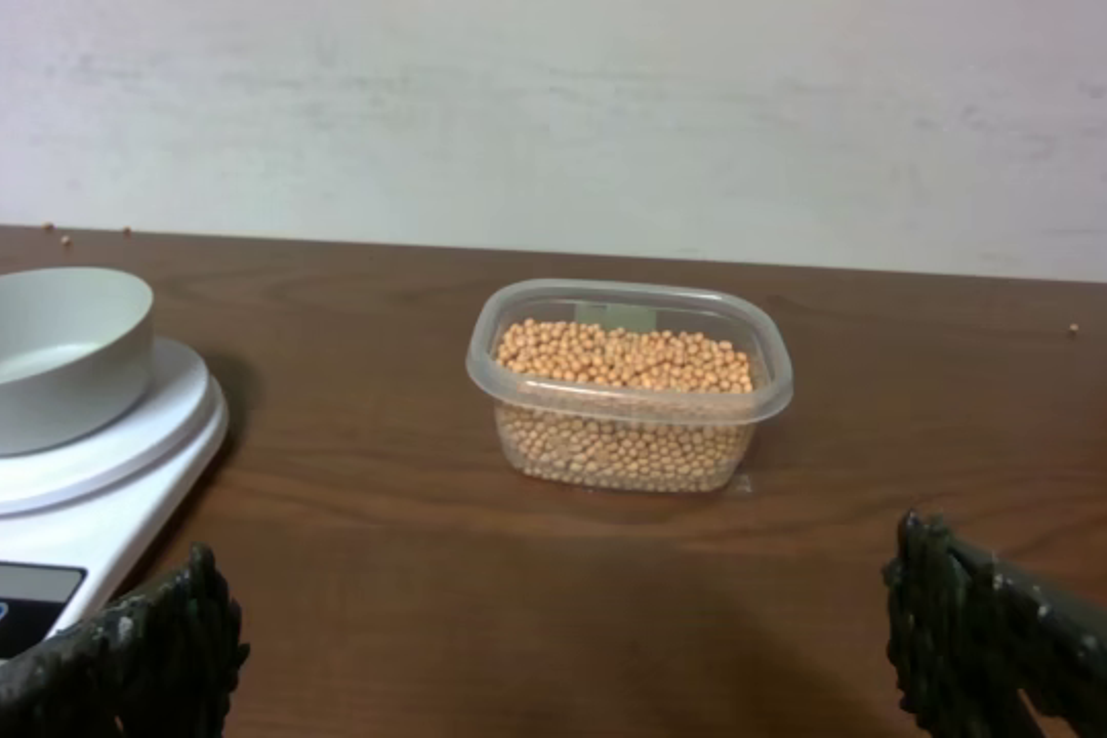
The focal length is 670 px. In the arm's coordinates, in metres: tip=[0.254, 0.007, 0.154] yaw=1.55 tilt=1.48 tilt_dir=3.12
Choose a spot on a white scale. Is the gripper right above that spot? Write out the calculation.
White scale: at (27, 529)
Going straight down, the gripper lands: below the picture
Gap right in the picture ≈ -0.218 m
Gap up in the picture ≈ 0.142 m
Picture right, in the arm's axes = (cos(yaw), sin(yaw)) = (cos(1.55), sin(1.55)) = (0.021, 1.000)
Picture up, in the arm's axes = (-sin(yaw), cos(yaw)) = (-1.000, 0.021)
Move = gap right * picture right + gap up * picture up = -0.218 * (0.021, 1.000) + 0.142 * (-1.000, 0.021) = (-0.147, -0.215) m
Target = tip + move = (0.254, 0.007) + (-0.147, -0.215) = (0.107, -0.208) m
Distance to move = sqrt((-0.147)^2 + (-0.215)^2) = 0.260 m
Lined up (within 0.02 m)? 0.260 >= 0.02, so no
